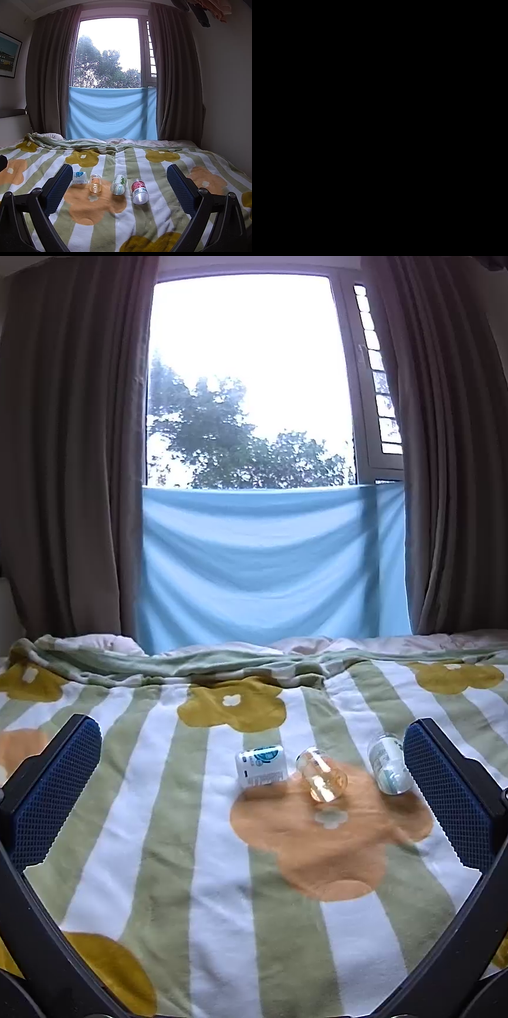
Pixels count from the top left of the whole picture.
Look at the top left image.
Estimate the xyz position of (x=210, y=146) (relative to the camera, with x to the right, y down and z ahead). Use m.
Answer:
(0.974, 0.217, 1.104)

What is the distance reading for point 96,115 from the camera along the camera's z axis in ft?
4.338

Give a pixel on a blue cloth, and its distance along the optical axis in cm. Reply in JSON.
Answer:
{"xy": [112, 113], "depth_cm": 135.5}

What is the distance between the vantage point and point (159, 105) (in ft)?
4.113

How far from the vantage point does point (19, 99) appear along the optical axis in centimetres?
95.5

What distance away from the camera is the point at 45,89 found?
993mm

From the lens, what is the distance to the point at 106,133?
54.06 inches

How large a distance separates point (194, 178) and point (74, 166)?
70.0cm

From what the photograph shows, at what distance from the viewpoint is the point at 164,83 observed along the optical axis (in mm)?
1181

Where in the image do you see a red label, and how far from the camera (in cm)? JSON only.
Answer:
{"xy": [138, 185], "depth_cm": 43.9}

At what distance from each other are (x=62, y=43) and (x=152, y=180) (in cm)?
141.7

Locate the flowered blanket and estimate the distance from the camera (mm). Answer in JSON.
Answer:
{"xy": [157, 213], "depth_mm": 330}

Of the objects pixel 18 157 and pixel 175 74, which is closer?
pixel 18 157

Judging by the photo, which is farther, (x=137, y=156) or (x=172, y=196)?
(x=137, y=156)

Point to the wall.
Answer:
(235, 97)

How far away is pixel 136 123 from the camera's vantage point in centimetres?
143.1

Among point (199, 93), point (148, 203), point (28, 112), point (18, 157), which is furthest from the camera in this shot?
point (199, 93)

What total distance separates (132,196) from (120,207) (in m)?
0.079

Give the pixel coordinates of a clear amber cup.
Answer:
[95, 183]

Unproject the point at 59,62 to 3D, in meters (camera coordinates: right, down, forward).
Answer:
(-0.661, -0.652, 0.941)

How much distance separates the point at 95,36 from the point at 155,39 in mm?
728

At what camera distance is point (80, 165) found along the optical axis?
2.217 ft
